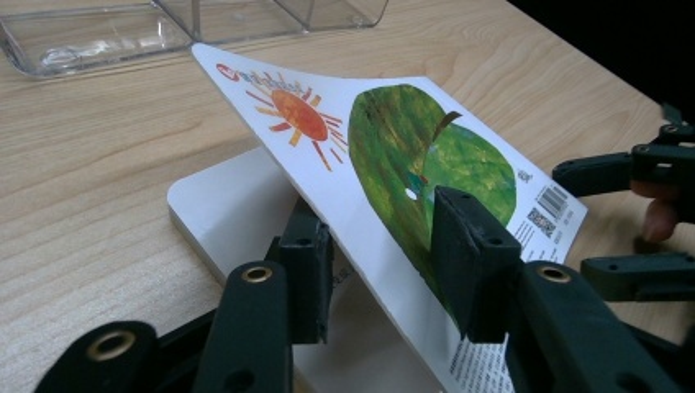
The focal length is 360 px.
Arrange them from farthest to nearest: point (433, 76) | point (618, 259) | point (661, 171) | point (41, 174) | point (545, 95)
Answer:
1. point (545, 95)
2. point (433, 76)
3. point (661, 171)
4. point (618, 259)
5. point (41, 174)

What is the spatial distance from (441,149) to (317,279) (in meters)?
0.130

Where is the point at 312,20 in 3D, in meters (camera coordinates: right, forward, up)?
(-0.026, 0.261, 0.130)

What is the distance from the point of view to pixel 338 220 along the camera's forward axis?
0.288 feet

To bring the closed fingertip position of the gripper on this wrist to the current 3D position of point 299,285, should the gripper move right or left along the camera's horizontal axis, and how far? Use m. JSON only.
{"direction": "left", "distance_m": 0.020}

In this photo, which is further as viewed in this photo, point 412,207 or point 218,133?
point 218,133

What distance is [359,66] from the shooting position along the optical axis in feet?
0.818

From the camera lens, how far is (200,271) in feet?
0.428

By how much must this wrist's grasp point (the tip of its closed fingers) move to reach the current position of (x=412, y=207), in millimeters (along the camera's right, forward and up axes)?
(13, 12, 4)

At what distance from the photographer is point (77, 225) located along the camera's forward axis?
0.414ft

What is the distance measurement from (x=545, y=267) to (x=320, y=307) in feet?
0.151

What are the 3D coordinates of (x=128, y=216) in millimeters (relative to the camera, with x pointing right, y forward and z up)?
(-83, 134, -8)

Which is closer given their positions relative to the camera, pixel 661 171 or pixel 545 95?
pixel 661 171

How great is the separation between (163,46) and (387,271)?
185 mm

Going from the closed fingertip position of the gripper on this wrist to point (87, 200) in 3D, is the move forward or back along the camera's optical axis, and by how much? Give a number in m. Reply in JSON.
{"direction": "forward", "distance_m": 0.019}

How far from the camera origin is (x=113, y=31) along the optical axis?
19.0 cm

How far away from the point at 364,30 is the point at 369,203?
23.0 cm

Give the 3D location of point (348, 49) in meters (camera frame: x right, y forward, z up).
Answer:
(0.000, 0.259, 0.107)

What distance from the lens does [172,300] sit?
0.122 m

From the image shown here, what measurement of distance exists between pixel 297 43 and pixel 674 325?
27.9 cm

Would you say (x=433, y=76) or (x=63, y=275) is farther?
(x=433, y=76)

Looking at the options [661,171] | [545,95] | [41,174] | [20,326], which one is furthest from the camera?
[545,95]

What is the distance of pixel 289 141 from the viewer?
0.096 meters

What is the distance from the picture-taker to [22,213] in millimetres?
122

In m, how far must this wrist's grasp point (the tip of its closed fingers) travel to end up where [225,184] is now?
0.066

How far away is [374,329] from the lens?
0.118 metres

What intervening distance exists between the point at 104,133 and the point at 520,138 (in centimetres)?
25.7
